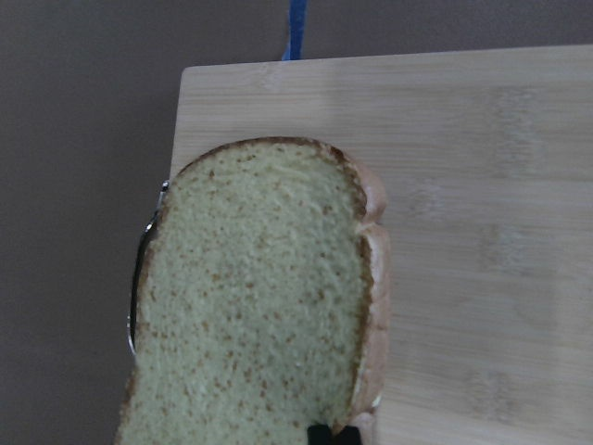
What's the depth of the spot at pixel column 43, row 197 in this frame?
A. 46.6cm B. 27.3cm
B.

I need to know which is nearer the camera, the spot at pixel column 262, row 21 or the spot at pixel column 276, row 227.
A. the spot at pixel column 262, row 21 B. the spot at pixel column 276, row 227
B.

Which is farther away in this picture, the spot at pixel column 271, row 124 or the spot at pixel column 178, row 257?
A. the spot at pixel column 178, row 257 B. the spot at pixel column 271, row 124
B.

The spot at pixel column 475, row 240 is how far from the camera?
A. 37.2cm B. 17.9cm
B.

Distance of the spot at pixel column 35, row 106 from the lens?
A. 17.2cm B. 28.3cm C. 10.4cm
B.

